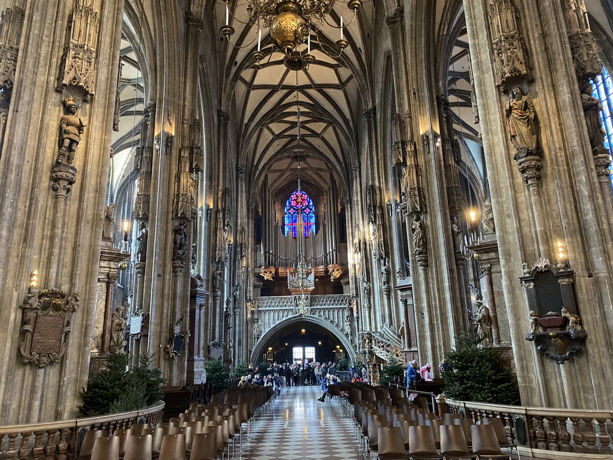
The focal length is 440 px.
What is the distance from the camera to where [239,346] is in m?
26.0

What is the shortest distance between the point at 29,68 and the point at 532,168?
8.19 m

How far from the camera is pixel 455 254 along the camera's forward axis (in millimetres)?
12719

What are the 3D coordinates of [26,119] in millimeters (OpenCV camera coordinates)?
(-4394, -1731, 6887)

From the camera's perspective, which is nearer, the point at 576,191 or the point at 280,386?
the point at 576,191

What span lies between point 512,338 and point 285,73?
2214 centimetres

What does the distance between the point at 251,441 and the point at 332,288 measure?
2625 centimetres

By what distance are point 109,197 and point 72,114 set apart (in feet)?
64.2

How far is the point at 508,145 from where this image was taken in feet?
24.3

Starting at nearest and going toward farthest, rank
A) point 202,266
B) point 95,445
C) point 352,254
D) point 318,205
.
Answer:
point 95,445 → point 202,266 → point 352,254 → point 318,205

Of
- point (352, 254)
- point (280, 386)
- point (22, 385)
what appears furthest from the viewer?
point (352, 254)

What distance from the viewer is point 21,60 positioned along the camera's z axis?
7.08 m

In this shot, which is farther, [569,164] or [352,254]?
[352,254]

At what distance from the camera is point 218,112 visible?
21.6 meters

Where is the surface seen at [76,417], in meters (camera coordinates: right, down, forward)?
(-3.51, 2.86, 6.72)

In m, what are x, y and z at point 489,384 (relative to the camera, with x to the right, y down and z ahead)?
(3.08, 2.59, 7.39)

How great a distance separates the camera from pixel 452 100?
74.9 ft

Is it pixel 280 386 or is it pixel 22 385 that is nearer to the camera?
pixel 22 385

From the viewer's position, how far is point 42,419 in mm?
6320

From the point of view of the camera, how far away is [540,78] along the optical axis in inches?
283

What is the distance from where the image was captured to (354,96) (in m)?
26.4

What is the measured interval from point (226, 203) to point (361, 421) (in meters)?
16.5

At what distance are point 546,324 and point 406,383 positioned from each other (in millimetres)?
7506
